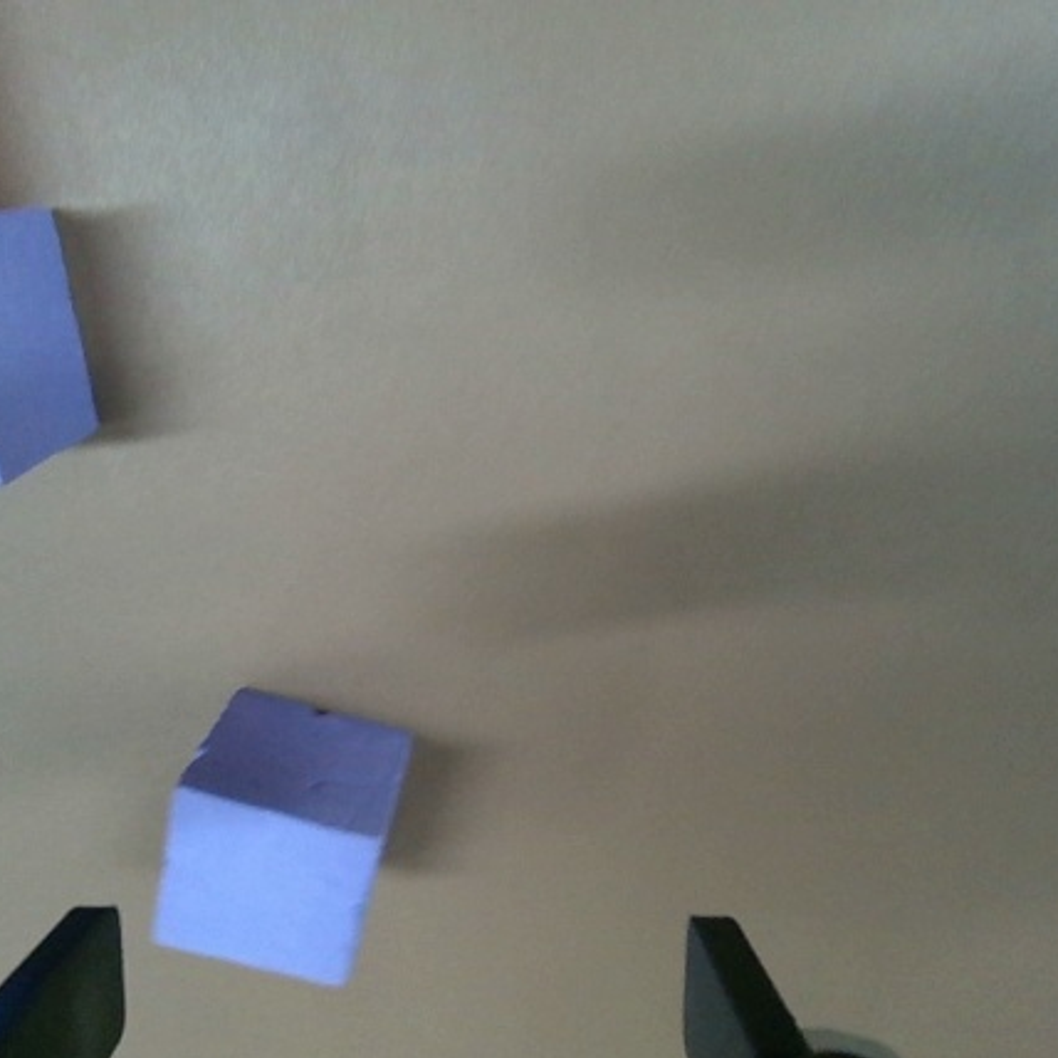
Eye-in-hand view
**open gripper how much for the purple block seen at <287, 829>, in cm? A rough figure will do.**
About 6 cm, judging by the image.

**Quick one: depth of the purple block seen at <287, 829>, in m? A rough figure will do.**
It's about 0.27 m away.

